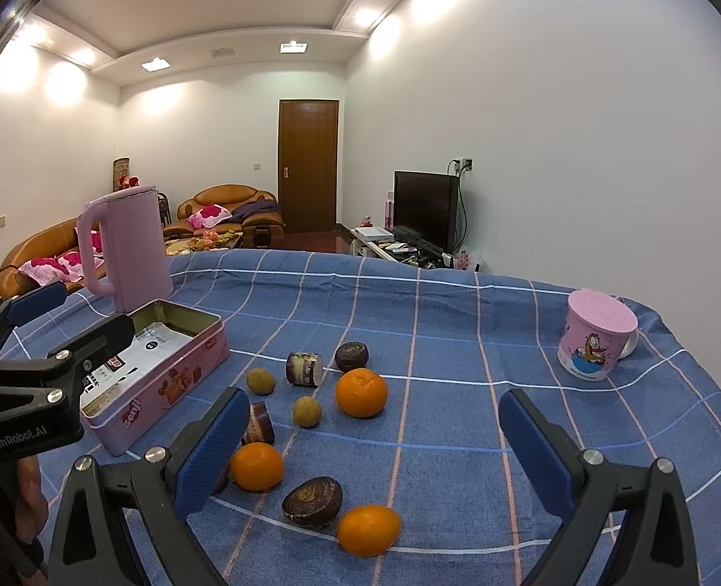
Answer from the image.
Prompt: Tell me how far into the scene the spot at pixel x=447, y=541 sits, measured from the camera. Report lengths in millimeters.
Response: About 139 millimeters

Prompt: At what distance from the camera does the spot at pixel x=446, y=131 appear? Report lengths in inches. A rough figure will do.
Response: About 67 inches

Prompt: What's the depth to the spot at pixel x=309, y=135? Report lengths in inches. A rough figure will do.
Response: About 157 inches

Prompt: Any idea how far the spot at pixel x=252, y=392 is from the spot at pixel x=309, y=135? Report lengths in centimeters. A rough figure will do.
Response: About 450 centimeters

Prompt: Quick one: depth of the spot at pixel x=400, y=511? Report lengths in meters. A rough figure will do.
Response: About 0.17 meters

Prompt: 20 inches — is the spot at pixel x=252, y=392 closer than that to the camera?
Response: Yes

